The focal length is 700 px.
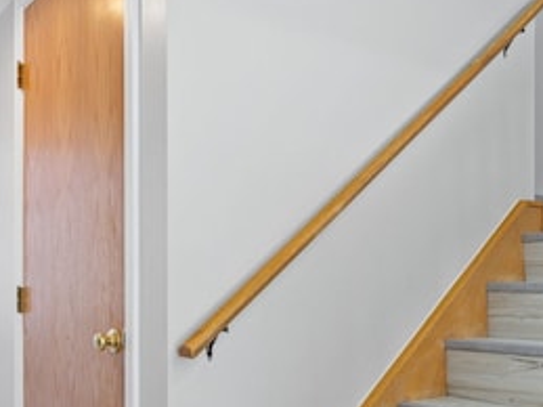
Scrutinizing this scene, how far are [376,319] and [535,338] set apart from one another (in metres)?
0.62

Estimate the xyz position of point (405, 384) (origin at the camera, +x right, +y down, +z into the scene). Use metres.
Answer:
(0.42, 0.58, 2.21)

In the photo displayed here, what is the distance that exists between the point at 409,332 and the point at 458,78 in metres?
0.87

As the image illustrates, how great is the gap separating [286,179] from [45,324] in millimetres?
1082

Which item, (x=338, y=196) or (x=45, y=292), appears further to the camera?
(x=45, y=292)

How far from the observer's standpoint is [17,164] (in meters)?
2.67

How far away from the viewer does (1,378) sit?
2724 millimetres

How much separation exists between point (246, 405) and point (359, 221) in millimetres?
674

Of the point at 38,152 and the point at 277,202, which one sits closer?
the point at 277,202

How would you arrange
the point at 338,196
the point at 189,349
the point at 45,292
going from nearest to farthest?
the point at 189,349 < the point at 338,196 < the point at 45,292

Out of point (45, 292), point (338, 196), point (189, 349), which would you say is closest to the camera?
point (189, 349)

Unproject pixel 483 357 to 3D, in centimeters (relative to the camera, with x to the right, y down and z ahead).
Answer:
(67, 50, 225)

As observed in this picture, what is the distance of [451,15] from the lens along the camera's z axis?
2.56 meters

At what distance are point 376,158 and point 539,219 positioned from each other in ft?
3.26

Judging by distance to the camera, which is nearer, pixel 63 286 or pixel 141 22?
pixel 141 22

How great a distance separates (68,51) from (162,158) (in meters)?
0.84

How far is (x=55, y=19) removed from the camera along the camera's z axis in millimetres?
2475

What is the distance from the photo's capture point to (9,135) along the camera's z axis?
2.76m

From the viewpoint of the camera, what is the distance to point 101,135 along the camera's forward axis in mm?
2120

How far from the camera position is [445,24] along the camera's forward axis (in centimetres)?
253

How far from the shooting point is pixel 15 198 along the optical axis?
268cm

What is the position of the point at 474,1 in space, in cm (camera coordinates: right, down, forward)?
(71, -70, 265)

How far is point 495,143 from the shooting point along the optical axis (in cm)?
270
